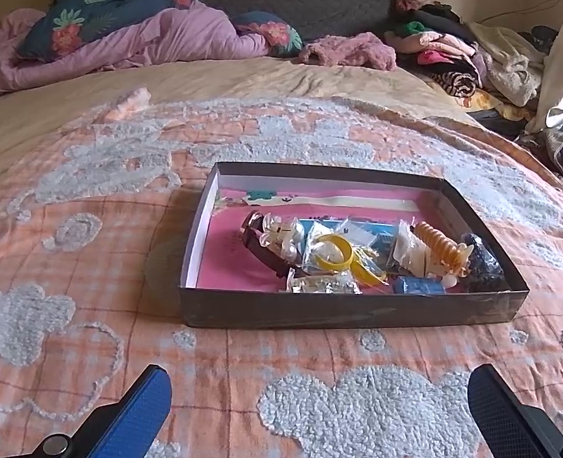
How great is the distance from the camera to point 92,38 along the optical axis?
3.937 feet

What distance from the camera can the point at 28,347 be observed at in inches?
9.39

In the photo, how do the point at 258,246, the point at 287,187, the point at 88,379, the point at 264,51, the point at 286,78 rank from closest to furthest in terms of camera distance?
1. the point at 88,379
2. the point at 258,246
3. the point at 287,187
4. the point at 286,78
5. the point at 264,51

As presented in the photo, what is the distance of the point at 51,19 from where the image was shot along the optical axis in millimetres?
1070

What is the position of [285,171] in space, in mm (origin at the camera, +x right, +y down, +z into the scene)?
(4, -72, 453)

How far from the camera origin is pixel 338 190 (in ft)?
1.50

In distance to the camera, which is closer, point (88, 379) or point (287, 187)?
point (88, 379)

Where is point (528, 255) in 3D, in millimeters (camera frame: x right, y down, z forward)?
(301, 25, 375)

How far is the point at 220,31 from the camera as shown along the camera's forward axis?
135.7 centimetres

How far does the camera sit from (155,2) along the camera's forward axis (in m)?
1.35

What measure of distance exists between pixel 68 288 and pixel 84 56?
1.35m

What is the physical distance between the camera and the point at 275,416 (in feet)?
0.72

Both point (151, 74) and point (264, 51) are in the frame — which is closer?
point (151, 74)

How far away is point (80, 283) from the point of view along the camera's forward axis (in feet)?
1.00

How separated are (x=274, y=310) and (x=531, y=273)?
30.2 cm

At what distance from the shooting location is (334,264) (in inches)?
12.15

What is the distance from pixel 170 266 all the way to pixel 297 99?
63.5cm

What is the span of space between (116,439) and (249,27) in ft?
5.44

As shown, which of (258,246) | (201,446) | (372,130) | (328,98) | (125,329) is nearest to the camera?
(201,446)

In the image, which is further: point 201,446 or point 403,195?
point 403,195

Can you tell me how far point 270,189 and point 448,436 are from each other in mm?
342

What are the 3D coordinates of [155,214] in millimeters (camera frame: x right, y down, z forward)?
(-142, -18, 397)

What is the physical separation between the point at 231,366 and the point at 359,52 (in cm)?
153.1
